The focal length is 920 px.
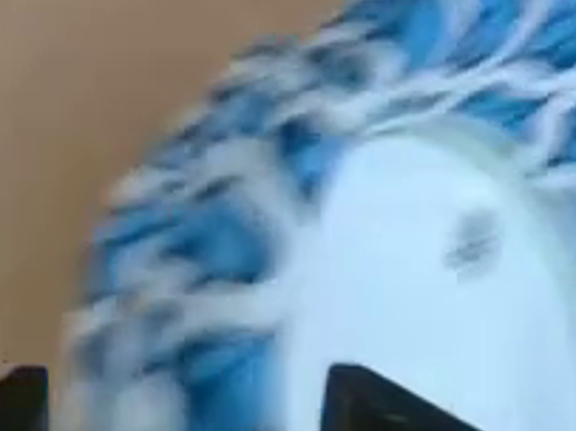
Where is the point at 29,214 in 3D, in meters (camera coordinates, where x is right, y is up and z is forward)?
(-0.062, 0.000, 0.214)

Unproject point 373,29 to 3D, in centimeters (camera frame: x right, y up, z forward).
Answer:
(1.3, 3.1, 16.0)

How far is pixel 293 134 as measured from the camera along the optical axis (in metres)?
0.15

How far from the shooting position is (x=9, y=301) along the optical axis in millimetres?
209

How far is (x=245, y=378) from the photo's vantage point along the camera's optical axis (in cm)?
13.6

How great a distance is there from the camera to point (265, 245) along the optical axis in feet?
0.46

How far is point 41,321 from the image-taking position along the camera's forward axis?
0.21 meters

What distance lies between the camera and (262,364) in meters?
0.14

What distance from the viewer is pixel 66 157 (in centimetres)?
22.2

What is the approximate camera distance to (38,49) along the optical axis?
218 millimetres

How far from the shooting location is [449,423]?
0.09 meters
